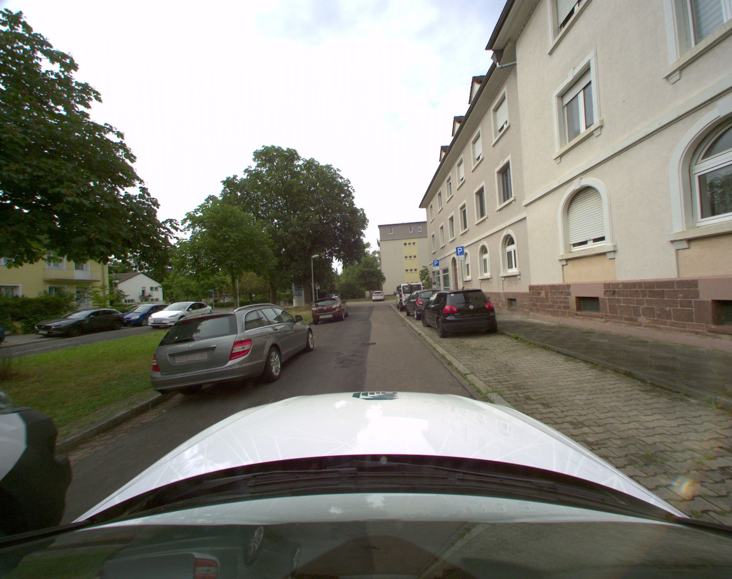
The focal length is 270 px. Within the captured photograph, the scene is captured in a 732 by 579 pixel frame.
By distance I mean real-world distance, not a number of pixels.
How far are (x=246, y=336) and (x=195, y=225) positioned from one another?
43.5 feet

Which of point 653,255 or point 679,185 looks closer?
point 679,185

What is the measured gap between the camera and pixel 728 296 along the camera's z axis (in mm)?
4360

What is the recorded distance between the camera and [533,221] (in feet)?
31.1

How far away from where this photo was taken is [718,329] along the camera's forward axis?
4.49 meters

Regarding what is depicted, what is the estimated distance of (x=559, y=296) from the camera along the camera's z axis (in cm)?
837

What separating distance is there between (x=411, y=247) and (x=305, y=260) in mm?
35571

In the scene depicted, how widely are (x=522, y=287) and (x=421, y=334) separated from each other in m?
4.84

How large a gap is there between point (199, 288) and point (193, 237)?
38204mm

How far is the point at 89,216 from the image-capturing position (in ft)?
17.6

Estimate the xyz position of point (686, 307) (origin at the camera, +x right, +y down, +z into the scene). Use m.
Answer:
(5.71, 0.35, 4.95)

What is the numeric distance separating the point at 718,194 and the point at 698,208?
373mm

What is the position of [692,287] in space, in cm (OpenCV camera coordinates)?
(567, 0, 484)

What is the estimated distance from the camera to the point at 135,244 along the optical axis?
6239mm

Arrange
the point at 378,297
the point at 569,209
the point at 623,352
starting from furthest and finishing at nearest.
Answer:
the point at 378,297 > the point at 569,209 > the point at 623,352

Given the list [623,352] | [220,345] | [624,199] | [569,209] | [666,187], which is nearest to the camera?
[220,345]

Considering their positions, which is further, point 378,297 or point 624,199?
point 378,297

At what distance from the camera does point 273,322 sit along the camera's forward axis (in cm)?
565

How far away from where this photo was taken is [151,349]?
162 inches

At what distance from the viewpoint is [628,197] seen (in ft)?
19.6

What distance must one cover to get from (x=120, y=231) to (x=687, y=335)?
10.8m

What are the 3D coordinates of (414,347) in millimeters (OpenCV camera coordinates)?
(1150, 1577, 7336)

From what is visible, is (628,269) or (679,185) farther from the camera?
(628,269)
